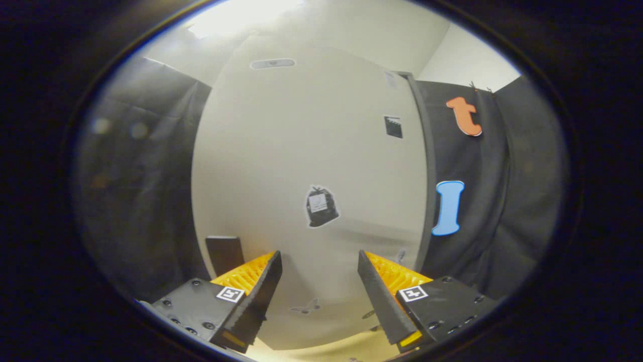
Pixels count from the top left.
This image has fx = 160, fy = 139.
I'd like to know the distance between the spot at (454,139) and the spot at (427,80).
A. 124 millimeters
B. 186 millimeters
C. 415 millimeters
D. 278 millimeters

C

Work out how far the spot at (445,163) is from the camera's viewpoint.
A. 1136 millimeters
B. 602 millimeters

B

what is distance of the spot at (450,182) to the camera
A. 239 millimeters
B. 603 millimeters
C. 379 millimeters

B

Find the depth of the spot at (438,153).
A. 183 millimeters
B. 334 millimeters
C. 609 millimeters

C

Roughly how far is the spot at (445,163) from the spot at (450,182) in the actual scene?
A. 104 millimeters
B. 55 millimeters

A

